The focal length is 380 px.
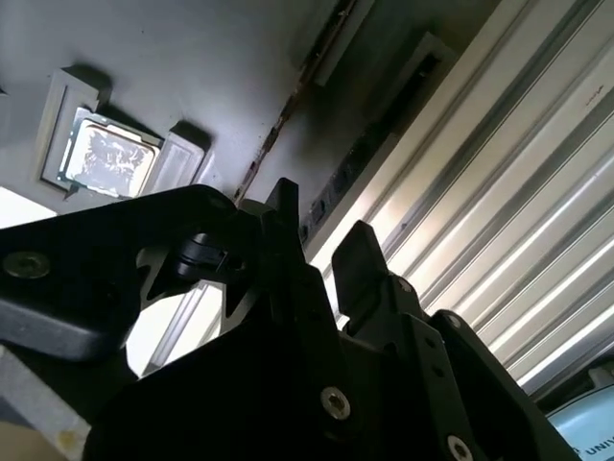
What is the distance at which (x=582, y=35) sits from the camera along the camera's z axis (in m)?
0.158

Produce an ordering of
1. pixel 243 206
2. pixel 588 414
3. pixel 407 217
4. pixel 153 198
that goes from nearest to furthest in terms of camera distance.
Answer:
pixel 153 198 → pixel 243 206 → pixel 407 217 → pixel 588 414

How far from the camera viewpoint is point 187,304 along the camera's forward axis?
0.226 metres

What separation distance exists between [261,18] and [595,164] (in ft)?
0.561

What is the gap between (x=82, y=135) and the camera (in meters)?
0.160

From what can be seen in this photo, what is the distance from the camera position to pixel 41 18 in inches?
5.84

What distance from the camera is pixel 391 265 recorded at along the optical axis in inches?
8.36

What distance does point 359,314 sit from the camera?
0.385 feet

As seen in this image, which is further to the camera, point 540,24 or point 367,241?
point 540,24

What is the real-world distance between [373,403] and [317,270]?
35 millimetres

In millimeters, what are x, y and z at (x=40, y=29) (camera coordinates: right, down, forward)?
(-106, -80, 150)

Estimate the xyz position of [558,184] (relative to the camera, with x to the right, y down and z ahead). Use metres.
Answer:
(0.127, -0.023, 0.189)

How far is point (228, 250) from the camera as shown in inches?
3.85

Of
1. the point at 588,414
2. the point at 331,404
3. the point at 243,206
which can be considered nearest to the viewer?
the point at 331,404

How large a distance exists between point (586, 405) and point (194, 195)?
261 mm

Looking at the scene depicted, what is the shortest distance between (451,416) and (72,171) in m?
0.175

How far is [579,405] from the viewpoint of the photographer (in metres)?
0.228

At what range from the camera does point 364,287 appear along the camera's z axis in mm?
122

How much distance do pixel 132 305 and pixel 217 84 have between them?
0.387ft

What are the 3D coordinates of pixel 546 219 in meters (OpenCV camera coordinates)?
(0.127, -0.005, 0.198)

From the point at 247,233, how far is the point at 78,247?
0.042 meters

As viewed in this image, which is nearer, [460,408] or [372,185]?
[460,408]

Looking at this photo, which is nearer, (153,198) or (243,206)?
(153,198)
